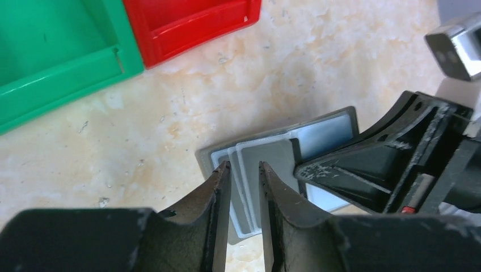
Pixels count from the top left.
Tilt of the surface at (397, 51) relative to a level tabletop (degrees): 0 deg
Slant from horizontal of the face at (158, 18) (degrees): 11 deg
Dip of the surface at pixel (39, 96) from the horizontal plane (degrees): 45 deg
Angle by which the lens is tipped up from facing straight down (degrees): 25 deg
